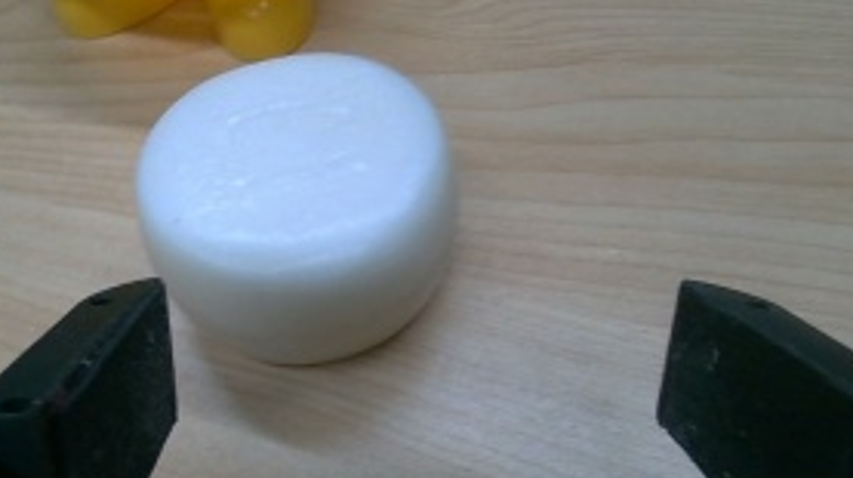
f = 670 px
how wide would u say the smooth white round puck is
It's about 5.8 cm across.
